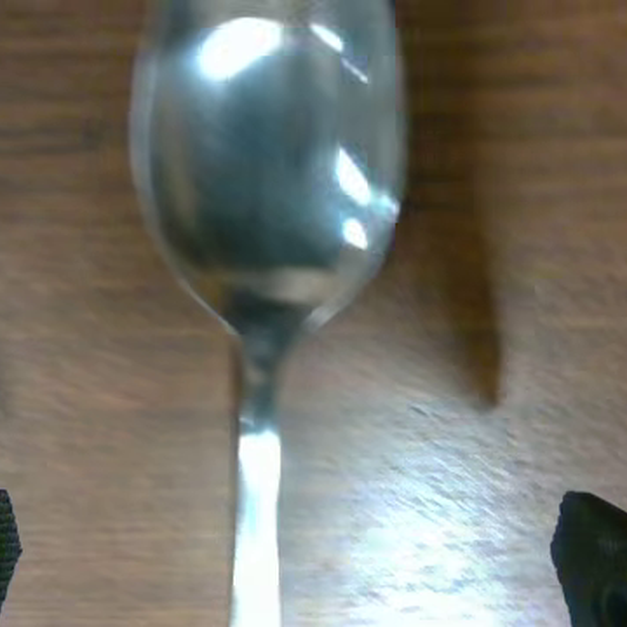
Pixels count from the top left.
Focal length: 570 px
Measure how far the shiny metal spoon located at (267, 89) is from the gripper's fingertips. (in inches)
About 3 inches.
